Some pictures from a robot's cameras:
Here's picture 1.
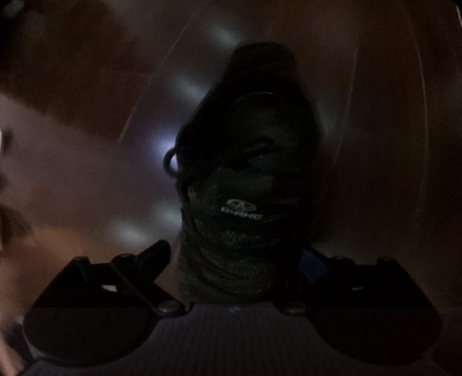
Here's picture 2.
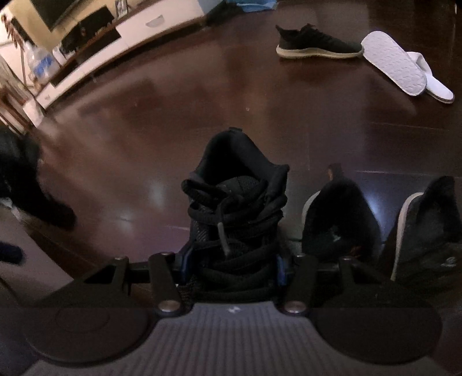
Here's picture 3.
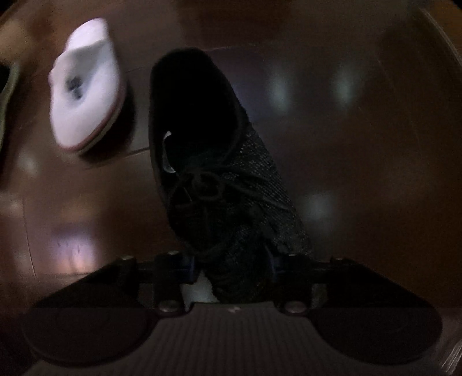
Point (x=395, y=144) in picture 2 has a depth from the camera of 30.5 cm.
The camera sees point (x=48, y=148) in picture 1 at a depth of 30.5 cm.
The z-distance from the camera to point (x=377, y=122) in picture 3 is 20.1 cm.
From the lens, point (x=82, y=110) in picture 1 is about 29.7 cm away.
